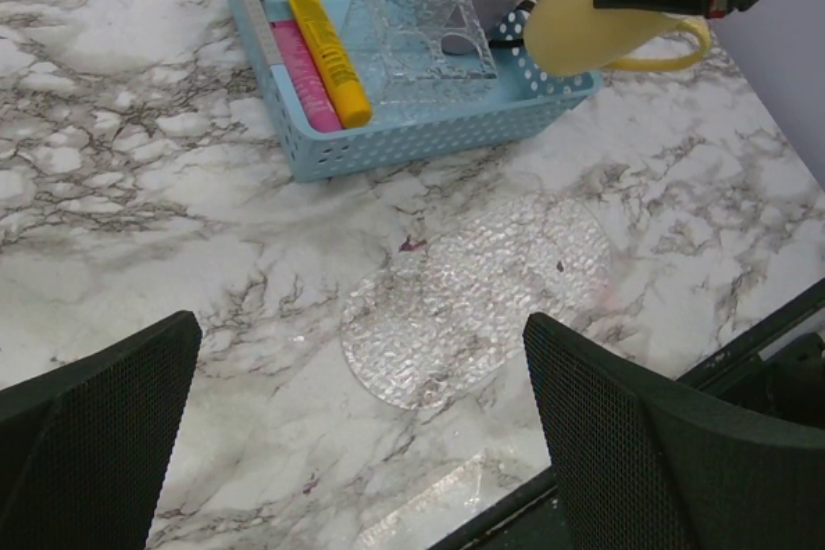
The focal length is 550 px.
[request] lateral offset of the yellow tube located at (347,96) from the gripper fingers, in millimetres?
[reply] Left 24 mm
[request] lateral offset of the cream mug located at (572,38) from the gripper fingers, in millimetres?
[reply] Right 141 mm
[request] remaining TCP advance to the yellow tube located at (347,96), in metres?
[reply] 0.313 m
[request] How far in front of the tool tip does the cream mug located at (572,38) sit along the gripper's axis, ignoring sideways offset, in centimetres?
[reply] 28.7 cm
